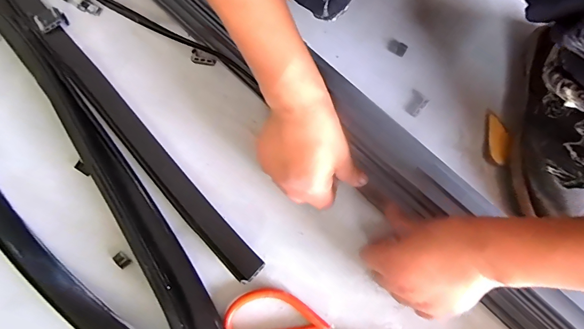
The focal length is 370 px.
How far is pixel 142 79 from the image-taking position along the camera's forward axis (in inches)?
17.32

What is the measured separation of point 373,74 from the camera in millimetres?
438

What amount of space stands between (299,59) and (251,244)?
198 millimetres

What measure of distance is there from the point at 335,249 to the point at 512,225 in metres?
0.172

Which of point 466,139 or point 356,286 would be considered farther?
point 466,139

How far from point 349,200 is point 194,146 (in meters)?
0.185

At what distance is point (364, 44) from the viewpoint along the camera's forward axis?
1.469ft

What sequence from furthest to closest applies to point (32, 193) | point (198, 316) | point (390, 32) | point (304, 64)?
1. point (390, 32)
2. point (32, 193)
3. point (198, 316)
4. point (304, 64)

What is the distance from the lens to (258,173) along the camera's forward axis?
0.415 metres

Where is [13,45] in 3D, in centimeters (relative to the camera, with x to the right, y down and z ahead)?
(-32.2, -13.8, 42.9)

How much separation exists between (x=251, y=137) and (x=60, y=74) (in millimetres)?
221

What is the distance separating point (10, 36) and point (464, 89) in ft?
1.761

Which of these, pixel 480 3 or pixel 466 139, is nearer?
pixel 466 139

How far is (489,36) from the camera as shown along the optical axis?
0.463 m

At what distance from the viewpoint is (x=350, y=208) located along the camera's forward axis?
399 millimetres

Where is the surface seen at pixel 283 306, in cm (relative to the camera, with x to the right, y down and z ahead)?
(-0.8, 14.5, 37.8)

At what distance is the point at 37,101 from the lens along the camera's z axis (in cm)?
45.3

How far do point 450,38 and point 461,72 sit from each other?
0.046 m

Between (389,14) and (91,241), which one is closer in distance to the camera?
(91,241)

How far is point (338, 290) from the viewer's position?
38.2 cm

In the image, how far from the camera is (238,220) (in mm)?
396

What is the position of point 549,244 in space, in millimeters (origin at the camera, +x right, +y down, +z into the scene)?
(170, 53, 245)

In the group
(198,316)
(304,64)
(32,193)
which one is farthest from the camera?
(32,193)
